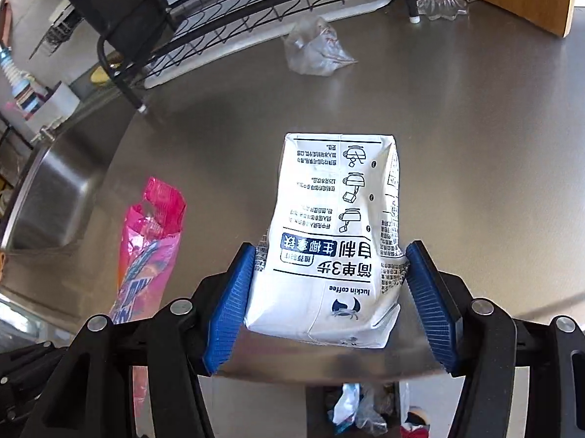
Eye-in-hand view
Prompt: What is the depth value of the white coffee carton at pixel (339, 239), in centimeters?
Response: 11.0 centimeters

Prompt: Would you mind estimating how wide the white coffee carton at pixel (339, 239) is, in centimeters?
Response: 5.0 centimeters

